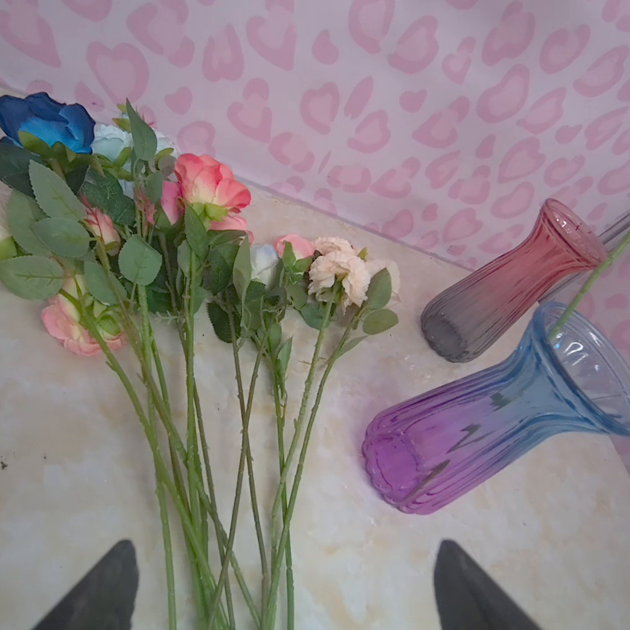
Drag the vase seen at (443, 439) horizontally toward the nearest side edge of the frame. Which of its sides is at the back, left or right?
left
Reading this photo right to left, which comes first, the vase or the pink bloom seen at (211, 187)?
the vase
